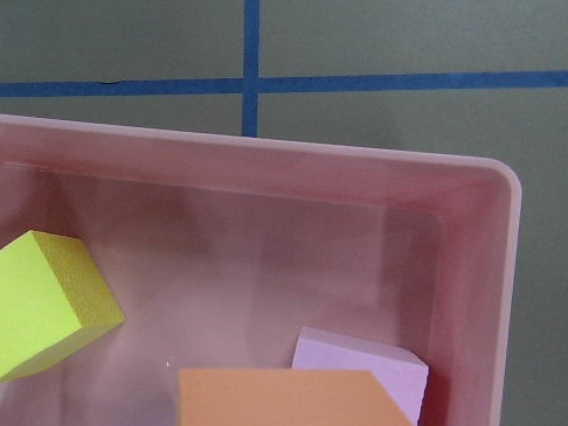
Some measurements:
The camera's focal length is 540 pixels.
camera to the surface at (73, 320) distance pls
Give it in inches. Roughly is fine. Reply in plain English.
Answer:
11 inches from the camera.
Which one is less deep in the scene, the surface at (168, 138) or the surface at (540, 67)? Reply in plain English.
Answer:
Pretty sure it's the surface at (168, 138).
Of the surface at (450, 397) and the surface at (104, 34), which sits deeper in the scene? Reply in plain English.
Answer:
The surface at (104, 34) is the farther one.
